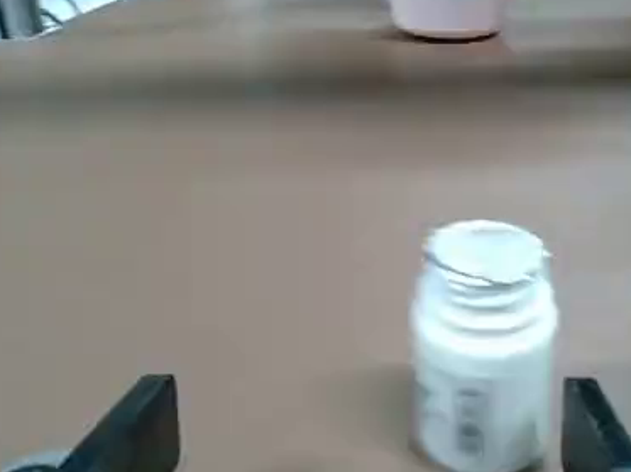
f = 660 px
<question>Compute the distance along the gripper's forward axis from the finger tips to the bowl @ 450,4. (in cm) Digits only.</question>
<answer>42.1</answer>
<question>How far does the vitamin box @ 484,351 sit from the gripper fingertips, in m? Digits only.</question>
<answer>0.029</answer>
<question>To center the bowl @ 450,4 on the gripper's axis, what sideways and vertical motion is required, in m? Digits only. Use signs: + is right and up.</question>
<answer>[+0.035, +0.142]</answer>
